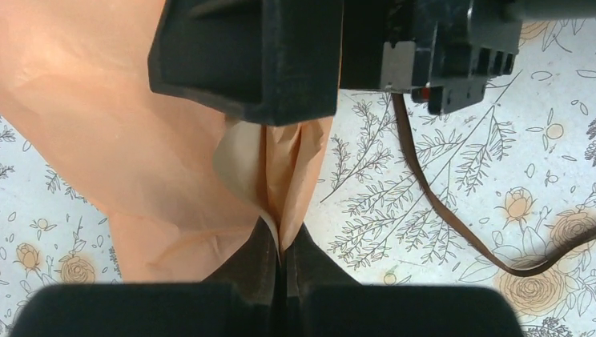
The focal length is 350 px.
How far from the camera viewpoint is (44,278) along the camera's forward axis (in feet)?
0.806

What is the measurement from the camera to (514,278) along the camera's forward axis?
0.720 ft

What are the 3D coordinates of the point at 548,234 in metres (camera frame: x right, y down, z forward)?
(0.155, 0.041, 0.213)

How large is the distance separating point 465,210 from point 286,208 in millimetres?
144

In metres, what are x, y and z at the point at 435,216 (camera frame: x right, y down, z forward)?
(0.086, 0.030, 0.217)

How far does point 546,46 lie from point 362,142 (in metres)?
0.115

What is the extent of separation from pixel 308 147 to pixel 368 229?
0.114 meters

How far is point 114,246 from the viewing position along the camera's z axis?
0.750 ft

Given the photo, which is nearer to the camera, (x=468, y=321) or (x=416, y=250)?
(x=468, y=321)

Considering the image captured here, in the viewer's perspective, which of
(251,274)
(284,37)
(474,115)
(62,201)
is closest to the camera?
(284,37)

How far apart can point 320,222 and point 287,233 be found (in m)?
0.114

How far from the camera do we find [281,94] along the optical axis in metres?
0.063

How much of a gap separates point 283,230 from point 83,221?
19.1cm

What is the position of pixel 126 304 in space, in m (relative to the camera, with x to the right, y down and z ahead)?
(-0.016, 0.013, 0.031)

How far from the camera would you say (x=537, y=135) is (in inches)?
8.04

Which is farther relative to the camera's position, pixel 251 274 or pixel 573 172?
pixel 573 172

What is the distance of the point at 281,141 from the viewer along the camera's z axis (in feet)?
0.417

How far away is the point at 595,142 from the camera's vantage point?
0.202 metres

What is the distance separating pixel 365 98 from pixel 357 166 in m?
0.041

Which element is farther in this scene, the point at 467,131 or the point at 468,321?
the point at 467,131

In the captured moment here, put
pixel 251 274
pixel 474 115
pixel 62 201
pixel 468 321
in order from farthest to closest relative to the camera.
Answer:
pixel 62 201
pixel 474 115
pixel 251 274
pixel 468 321

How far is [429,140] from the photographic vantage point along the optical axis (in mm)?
209

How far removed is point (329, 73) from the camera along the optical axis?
71 mm
